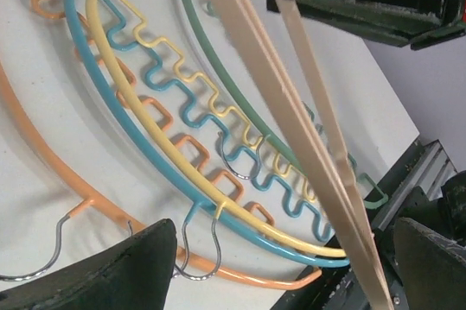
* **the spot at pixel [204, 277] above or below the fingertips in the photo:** below
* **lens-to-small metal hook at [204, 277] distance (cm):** 27.0
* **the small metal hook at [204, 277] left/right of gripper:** left
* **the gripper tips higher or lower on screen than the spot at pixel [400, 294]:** higher
